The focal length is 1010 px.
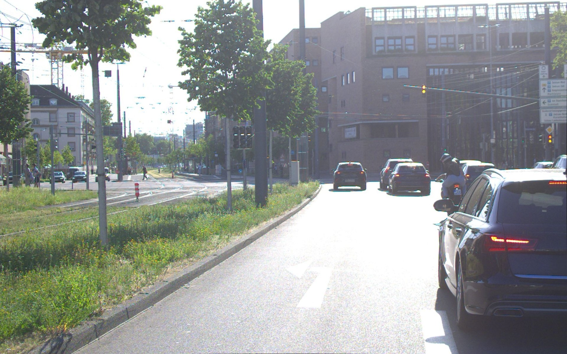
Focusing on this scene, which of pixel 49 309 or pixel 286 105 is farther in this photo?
pixel 286 105

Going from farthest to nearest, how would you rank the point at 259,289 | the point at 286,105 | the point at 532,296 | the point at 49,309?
1. the point at 286,105
2. the point at 259,289
3. the point at 49,309
4. the point at 532,296

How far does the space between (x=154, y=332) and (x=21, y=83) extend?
4113 centimetres

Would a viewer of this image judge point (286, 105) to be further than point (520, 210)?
Yes

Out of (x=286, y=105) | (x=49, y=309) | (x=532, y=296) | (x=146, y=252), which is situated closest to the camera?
(x=532, y=296)

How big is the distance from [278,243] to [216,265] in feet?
16.9

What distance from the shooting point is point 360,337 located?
878cm

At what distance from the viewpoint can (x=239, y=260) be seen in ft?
51.5

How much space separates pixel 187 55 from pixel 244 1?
1.99 meters

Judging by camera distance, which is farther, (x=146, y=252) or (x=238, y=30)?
(x=238, y=30)

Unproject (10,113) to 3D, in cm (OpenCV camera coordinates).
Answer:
(-1289, -283, 4806)

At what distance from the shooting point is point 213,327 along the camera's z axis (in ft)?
30.9

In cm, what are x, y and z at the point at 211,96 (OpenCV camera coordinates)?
(-173, -188, 2497)

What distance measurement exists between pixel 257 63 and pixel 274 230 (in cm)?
567

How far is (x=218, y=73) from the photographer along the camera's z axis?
82.6ft

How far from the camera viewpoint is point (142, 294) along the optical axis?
418 inches

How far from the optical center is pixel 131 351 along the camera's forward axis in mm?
8155

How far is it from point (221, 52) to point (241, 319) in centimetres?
1569

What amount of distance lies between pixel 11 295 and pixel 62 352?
266 centimetres

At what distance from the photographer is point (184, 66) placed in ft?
84.3

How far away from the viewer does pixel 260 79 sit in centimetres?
2515

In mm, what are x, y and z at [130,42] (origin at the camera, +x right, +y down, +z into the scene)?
(-2062, -1774, 13825)

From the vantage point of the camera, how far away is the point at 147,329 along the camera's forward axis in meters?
9.27
